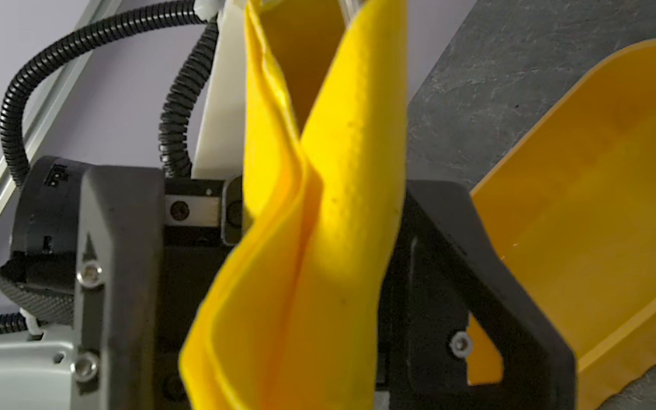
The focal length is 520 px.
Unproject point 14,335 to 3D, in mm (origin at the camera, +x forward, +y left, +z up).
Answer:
(280, 177, -68)

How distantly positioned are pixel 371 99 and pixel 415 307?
6.8cm

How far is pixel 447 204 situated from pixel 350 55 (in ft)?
0.206

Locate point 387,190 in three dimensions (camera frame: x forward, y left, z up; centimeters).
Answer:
(9.2, -1.0, 0.3)

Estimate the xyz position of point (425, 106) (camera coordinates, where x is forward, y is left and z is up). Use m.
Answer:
(0.674, -0.119, 0.118)

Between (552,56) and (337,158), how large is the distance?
0.518 m

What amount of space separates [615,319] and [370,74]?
35.6 centimetres

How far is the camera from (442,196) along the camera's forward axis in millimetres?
148

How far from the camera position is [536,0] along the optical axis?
60.2cm

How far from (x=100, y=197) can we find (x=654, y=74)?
1.318 ft

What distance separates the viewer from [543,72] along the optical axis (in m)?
0.541

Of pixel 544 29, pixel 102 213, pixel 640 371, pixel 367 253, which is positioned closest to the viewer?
pixel 367 253

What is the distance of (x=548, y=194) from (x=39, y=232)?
15.15 inches

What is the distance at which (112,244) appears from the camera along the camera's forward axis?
4.77 inches

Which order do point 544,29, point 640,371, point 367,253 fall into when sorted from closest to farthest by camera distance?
1. point 367,253
2. point 640,371
3. point 544,29

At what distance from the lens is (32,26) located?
21.80 inches

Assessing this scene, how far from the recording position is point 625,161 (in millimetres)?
425

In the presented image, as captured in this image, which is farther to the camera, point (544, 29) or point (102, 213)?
point (544, 29)

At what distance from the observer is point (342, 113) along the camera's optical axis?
9.3 centimetres

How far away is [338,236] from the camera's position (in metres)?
0.089

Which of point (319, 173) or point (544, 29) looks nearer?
point (319, 173)

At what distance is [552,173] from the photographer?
17.38 inches
